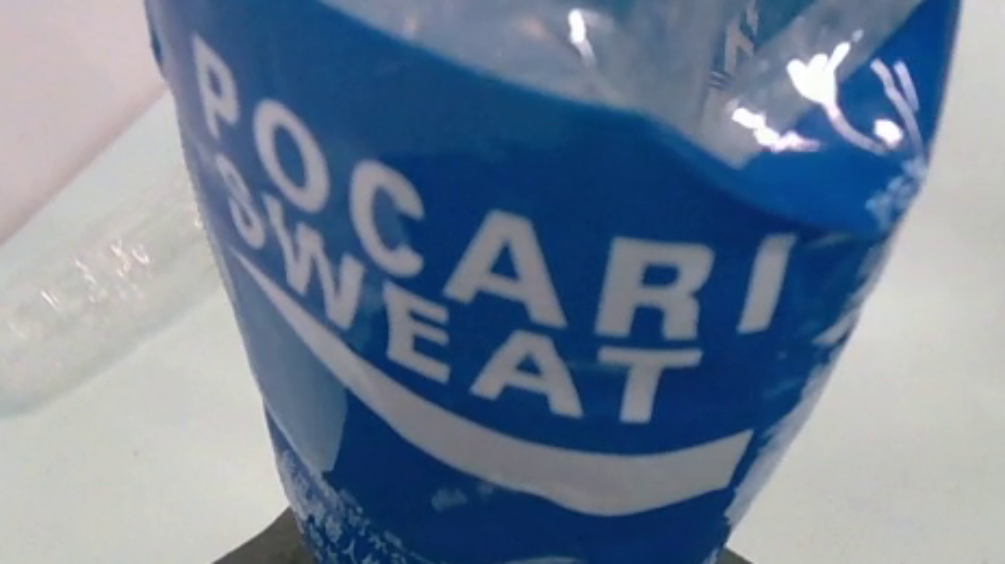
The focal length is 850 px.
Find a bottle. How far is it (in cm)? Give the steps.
Position in the image: (85, 306)
Edges: (41, 263), (110, 363)
Size in pixels = √((110 − 41)² + (363 − 263)²) = 121 px
Real size ≈ 6.8 cm
Depth = focal length × real size ÷ size in pixels = 850 × 6.8 ÷ 121 = 47.8 cm
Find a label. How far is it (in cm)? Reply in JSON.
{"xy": [543, 335], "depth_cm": 5.6}
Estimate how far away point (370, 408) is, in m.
0.06
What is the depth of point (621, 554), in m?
0.07
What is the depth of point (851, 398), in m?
0.39
